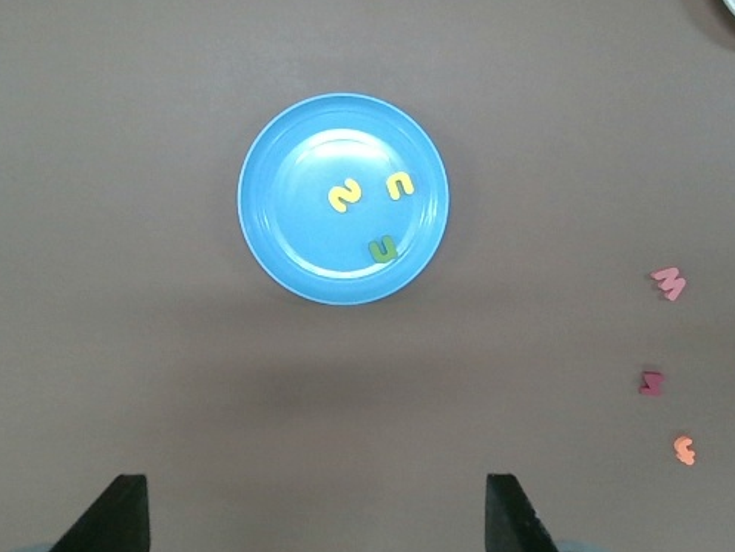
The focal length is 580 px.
Camera-to-surface at (275,364) range in inches? Answer in JSON. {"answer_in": 23.0}
How far is the surface at (459,193) from where the picture was taken in inches? Answer in JSON. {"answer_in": 22.3}
Say the depth of the surface at (95,432). I need it in inches. Answer in JSON. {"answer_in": 23.0}
Along the viewing direction, how far away is the surface at (543,233) in inches? Answer in JSON. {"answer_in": 22.8}
What's the as-the-crow-flies distance from the surface at (95,432) to the surface at (459,193) in inches? Answer in JSON. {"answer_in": 17.5}
